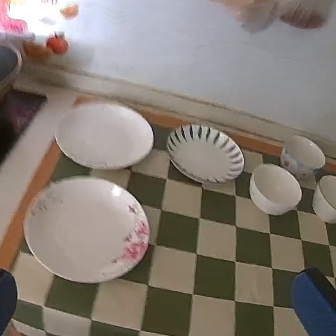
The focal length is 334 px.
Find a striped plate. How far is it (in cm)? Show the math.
Location: (205, 153)
Edge pixels: (168, 134), (240, 173)
Size in pixels = √((240 - 168)² + (173 - 134)²) = 82 px
True size ≈ 18.9 cm
Depth = focal length × true size / size in pixels = 334 × 18.9 / 82 = 77.0 cm
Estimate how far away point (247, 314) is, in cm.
52.0
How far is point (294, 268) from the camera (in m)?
0.600
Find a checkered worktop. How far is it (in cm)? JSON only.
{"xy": [261, 282], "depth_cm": 56.8}
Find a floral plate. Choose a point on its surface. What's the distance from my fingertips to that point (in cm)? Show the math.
Where the fingertips would meet: at (153, 257), depth ≈ 13.1 cm
Floral plate: at (88, 230), depth ≈ 57.5 cm
Ahead = object depth - fingertip depth = 57.5 - 13.1 = 44.4 cm
Right of the fingertips ≈ -11.6 cm
Down from the fingertips ≈ 7.0 cm
Distance = √(ahead² + right² + down²) = √(44.4² + (-11.6)² + 7.0²) = 46.4 cm
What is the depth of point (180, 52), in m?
0.742
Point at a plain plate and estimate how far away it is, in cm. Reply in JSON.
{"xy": [104, 134], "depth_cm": 74.5}
